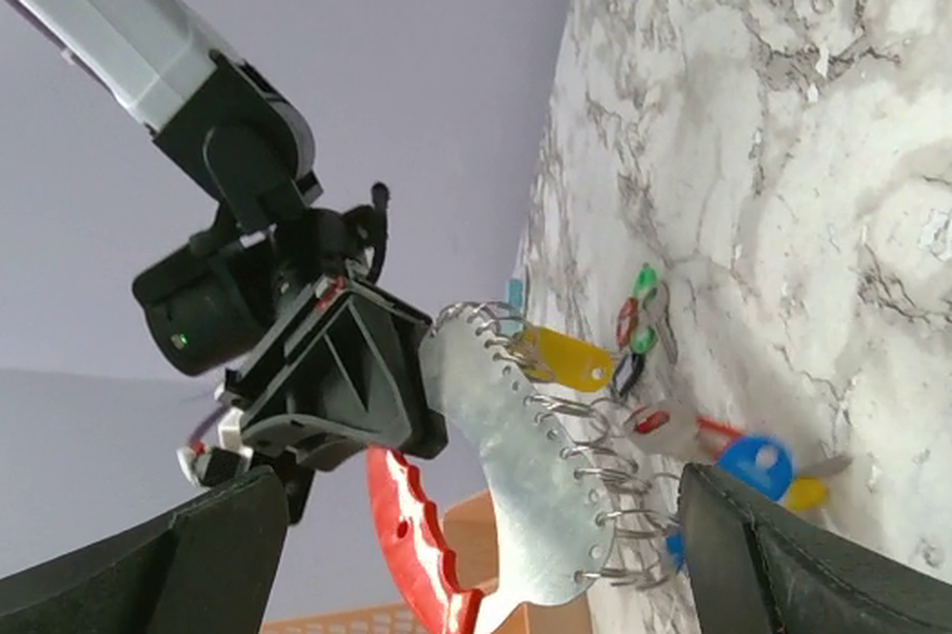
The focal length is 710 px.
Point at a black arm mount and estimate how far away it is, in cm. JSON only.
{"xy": [324, 386], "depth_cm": 32.8}
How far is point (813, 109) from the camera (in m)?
0.25
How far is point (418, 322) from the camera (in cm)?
33.6
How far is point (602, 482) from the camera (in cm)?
20.9
